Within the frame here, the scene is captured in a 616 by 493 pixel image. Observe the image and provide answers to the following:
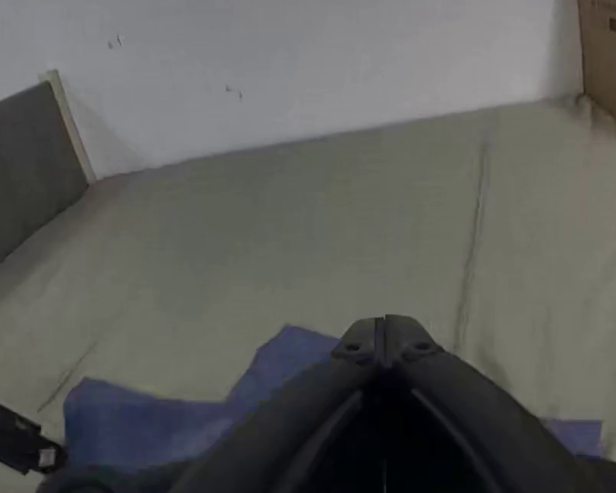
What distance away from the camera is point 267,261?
0.674 meters

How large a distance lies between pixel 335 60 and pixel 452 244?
0.651 metres

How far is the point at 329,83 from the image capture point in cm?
105.1

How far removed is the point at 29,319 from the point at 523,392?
2.507 ft

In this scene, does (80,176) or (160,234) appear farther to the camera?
(80,176)

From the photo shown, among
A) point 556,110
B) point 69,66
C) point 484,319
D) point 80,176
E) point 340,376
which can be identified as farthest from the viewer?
point 80,176

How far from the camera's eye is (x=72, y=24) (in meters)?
1.080

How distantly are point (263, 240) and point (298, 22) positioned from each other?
590 mm

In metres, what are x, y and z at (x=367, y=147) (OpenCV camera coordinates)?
(0.135, -0.223, 0.960)

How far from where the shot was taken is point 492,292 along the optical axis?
47.8cm

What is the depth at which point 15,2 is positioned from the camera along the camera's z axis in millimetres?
1065

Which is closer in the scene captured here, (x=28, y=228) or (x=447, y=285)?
(x=447, y=285)

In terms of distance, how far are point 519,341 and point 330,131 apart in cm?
84.0

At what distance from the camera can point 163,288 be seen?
68.1 cm

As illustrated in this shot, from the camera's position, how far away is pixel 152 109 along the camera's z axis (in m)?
1.186

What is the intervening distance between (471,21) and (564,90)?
319 mm

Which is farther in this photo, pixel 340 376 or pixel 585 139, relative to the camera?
pixel 585 139

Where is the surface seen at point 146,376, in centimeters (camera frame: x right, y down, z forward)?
(-20.3, 16.8, 51.9)

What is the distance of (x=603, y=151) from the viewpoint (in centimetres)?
65.1

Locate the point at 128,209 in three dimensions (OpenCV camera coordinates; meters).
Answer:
(-0.441, -0.073, 1.020)

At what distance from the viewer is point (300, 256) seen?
0.659 metres

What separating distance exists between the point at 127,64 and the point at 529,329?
1.197 meters

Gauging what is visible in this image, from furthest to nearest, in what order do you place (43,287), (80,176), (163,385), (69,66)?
1. (80,176)
2. (69,66)
3. (43,287)
4. (163,385)
